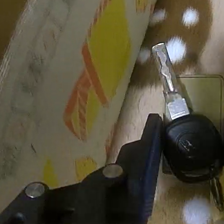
depth to the small olive card at (206, 87): 12.1 centimetres
proximity winner the black car key at (192, 146) vs point (124, 181): point (124, 181)
the box at (92, 44) ↔ point (84, 21) distance: 1.6 centimetres
farther item, point (125, 163) vs the box at (92, 44): the box at (92, 44)
point (84, 21) observed depth: 12.6 centimetres
